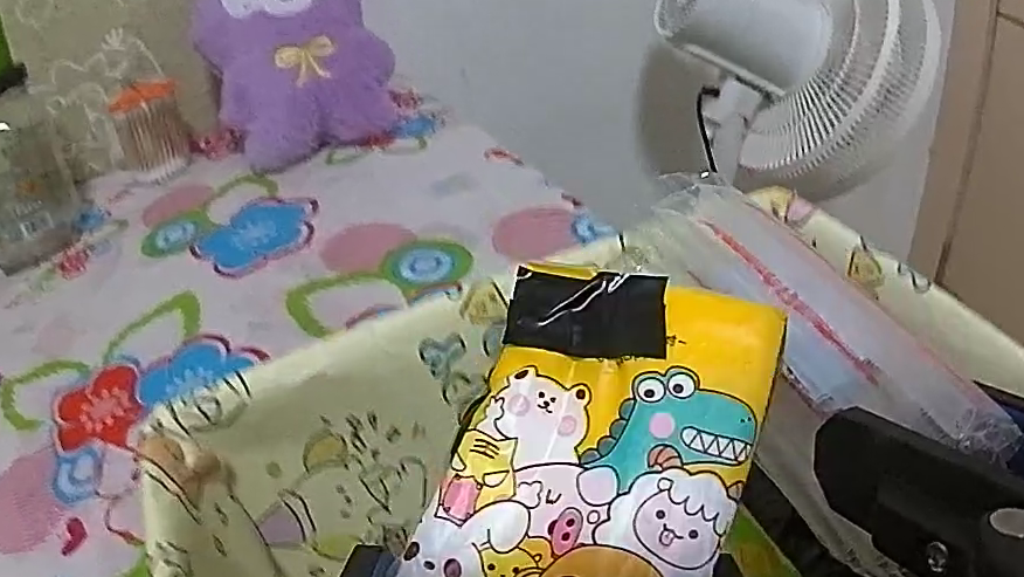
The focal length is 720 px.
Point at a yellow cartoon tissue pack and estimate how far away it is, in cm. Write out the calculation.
Pixel: (557, 562)
Opposite edges: (456, 443), (732, 520)
Apparent size = √((732 - 456)² + (520 - 443)²) = 287 px
Actual size ≈ 4.7 cm
Distance from the camera = focal length × actual size / apparent size = 720 × 4.7 / 287 = 11.8 cm
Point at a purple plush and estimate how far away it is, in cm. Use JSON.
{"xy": [277, 18], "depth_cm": 45.5}
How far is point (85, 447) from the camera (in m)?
0.286
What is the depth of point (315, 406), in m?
0.167
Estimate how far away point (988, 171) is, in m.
0.966
